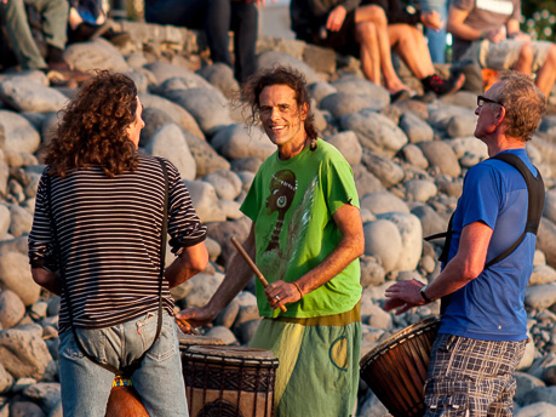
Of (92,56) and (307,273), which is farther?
(92,56)

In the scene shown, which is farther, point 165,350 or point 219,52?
point 219,52

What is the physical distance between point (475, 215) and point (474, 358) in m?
0.52

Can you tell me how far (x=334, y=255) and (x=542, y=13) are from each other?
133 feet

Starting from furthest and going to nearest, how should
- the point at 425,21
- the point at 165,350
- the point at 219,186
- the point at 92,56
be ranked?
the point at 425,21, the point at 92,56, the point at 219,186, the point at 165,350

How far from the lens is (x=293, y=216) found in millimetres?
10384

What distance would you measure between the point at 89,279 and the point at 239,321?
8145mm

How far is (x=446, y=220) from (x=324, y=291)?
10.7 m

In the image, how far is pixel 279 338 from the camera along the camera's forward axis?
408 inches

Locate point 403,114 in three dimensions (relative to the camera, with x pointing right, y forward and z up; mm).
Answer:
(1105, 23703, 823)

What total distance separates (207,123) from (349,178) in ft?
36.2

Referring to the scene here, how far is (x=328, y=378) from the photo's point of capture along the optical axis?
10279 mm

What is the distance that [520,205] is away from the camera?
9.64 metres

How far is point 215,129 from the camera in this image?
2129 cm

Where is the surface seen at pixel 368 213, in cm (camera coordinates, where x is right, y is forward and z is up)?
(68, 2015, -4)

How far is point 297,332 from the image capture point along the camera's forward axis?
33.8ft

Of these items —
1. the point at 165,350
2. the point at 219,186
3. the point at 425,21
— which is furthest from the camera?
the point at 425,21

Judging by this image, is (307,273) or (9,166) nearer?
(307,273)

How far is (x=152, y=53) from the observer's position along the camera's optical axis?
78.9ft

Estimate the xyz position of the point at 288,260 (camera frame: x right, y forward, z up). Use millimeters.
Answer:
(42, 10405, -198)

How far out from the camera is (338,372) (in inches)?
405

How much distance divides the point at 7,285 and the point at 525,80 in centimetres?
740

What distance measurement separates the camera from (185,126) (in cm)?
2081
